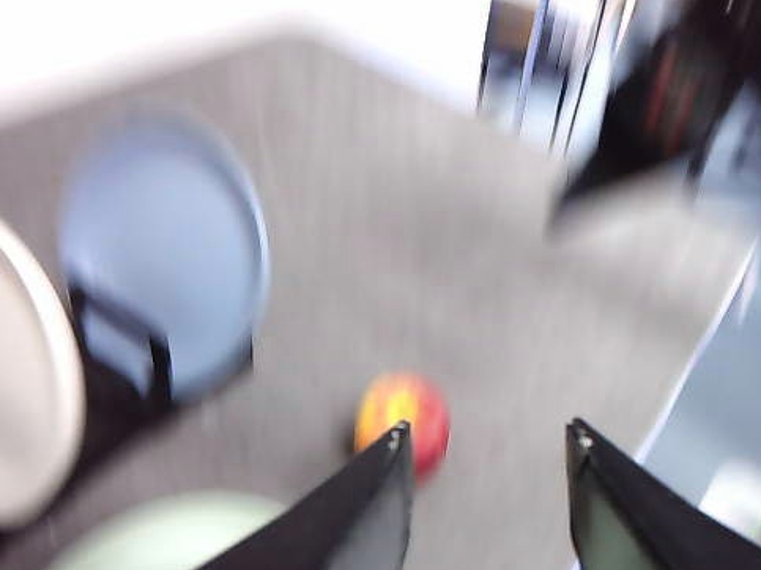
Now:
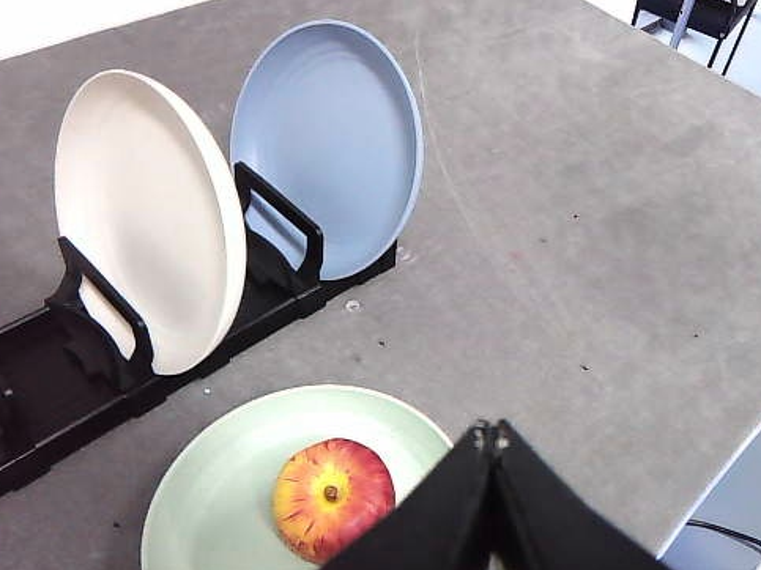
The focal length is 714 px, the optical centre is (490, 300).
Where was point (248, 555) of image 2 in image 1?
out of view
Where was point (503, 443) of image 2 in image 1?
on the gripper
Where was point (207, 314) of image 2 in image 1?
[39, 446]
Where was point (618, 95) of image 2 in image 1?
[464, 181]
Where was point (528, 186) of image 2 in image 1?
[384, 275]
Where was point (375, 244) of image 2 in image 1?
[225, 351]
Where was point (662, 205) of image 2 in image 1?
[513, 282]
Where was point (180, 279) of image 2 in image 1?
[8, 411]
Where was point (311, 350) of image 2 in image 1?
[163, 469]
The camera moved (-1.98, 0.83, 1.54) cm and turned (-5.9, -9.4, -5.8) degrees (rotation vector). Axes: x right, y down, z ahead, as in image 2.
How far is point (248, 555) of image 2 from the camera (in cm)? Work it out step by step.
Same point in image 1: out of view, so can't triangulate
Depth ≈ 45.4 cm
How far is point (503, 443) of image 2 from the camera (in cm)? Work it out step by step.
Same point in image 1: it moves with the camera, so can't triangulate
Depth ≈ 12.0 cm
